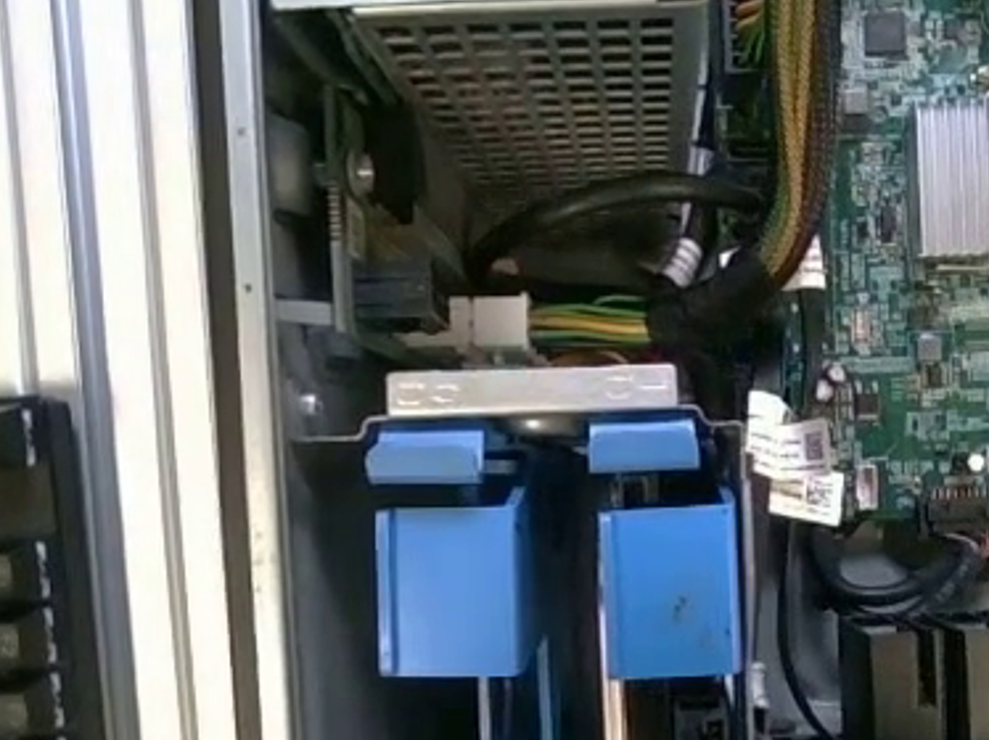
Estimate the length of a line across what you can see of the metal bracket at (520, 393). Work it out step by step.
Physical span ≈ 4.4 cm
Edges: (387, 396), (677, 390)
Span in pixels = √((677 - 387)² + (396 - 390)²) = 290 px
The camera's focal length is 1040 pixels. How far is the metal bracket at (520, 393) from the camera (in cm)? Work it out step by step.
Distance from the camera = focal length × physical span / span in pixels = 1040 × 4.4 / 290 = 15.8 cm
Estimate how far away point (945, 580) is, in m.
0.289
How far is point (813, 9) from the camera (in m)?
0.212
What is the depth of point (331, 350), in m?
0.169
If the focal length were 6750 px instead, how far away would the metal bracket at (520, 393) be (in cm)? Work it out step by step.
Distance from the camera = focal length × physical span / span in pixels = 6750 × 4.4 / 290 = 102.4 cm
